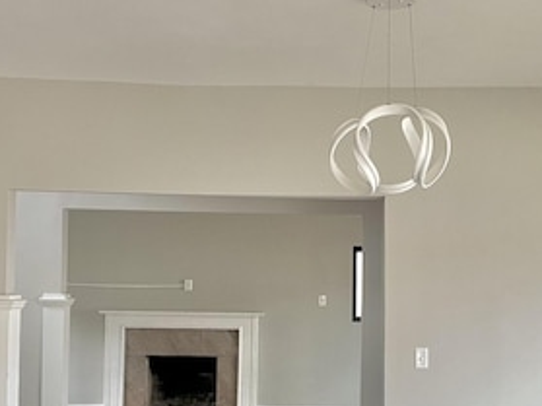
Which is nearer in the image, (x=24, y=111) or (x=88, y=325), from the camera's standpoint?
(x=24, y=111)

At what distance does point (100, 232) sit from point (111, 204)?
171 inches

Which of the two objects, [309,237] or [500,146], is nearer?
[500,146]

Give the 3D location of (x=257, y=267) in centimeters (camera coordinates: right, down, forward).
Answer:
(-15, 71, 1033)

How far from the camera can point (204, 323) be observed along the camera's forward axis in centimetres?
1027

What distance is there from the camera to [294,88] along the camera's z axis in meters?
5.01

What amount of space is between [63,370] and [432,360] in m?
3.06

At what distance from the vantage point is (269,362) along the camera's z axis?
10219 millimetres

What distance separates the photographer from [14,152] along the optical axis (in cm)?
502

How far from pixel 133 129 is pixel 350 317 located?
18.7 ft

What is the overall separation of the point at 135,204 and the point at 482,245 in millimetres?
2272

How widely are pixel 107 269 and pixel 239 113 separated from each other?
575 centimetres

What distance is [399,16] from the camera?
373 centimetres

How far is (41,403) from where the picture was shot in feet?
21.8

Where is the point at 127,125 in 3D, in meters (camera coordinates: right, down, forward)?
(-0.75, -0.40, 5.01)

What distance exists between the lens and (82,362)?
1027 centimetres

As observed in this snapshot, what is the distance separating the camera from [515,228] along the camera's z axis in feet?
16.0

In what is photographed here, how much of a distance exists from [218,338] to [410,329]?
564 cm

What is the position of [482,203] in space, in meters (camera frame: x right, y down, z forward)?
(1.11, 0.00, 4.89)

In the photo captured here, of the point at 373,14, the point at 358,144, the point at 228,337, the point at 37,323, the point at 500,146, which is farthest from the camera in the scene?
the point at 228,337

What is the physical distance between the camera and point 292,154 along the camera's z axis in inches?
196

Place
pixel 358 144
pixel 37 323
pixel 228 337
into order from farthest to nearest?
1. pixel 228 337
2. pixel 37 323
3. pixel 358 144

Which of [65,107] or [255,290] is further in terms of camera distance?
[255,290]
